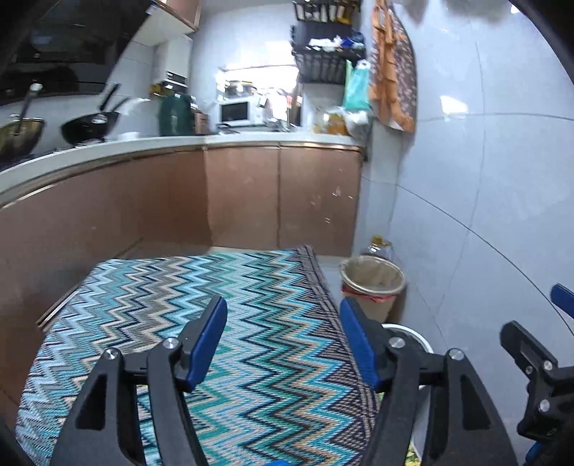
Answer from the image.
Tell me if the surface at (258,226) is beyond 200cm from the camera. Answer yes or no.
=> No
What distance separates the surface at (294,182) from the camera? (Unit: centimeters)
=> 119.6cm
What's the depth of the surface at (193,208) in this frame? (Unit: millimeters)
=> 1145mm
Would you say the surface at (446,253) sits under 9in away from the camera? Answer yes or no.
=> No
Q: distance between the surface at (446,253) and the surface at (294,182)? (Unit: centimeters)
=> 87.7cm
